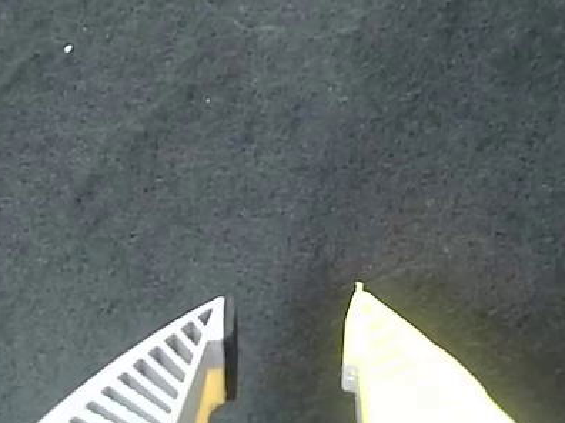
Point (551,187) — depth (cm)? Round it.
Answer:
14
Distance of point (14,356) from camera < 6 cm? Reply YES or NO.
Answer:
NO.
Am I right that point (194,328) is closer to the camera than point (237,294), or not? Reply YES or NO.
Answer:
YES.
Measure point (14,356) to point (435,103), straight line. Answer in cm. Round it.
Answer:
12
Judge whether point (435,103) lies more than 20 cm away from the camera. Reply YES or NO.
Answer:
NO.
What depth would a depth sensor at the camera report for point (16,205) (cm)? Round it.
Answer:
16
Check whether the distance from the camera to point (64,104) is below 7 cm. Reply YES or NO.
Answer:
NO.
